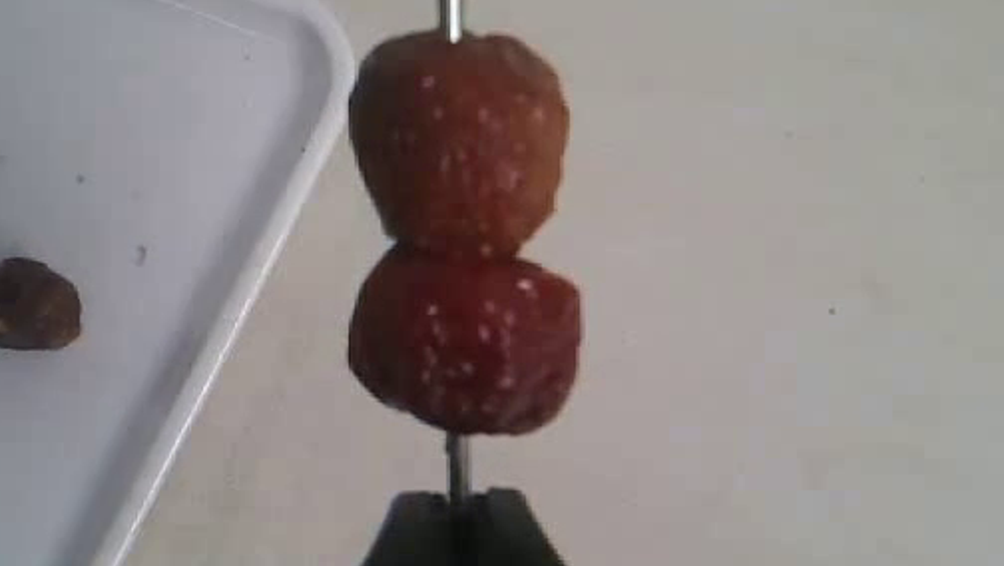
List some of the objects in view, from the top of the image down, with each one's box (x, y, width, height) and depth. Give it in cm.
red strawberry: [351, 32, 219, 227]; 9.7 cm
red strawberry: [349, 245, 233, 189]; 9.6 cm

